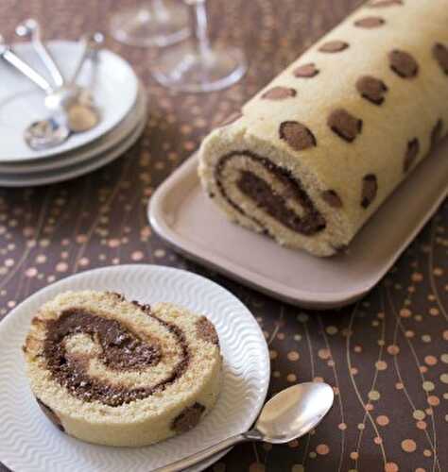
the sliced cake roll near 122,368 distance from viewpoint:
52 cm
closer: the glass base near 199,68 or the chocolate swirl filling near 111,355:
the chocolate swirl filling
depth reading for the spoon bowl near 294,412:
52 cm
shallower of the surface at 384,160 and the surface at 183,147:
the surface at 384,160
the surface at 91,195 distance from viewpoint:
68 cm
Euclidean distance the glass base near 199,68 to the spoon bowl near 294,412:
33 cm
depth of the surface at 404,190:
65 cm
